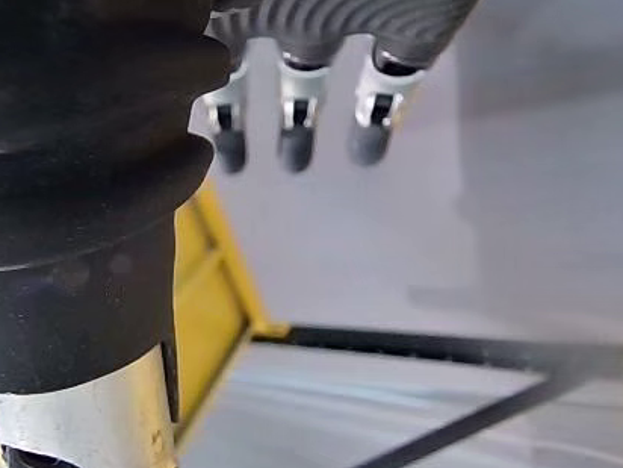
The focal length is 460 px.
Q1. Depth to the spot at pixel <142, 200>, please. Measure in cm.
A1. about 6.2 cm

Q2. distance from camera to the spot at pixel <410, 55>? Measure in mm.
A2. about 137 mm

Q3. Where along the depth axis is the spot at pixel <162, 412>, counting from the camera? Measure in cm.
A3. about 8.5 cm

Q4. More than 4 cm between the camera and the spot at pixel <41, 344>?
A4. yes

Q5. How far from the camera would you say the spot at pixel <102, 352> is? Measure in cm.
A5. about 7.0 cm

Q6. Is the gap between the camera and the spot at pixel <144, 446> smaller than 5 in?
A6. yes

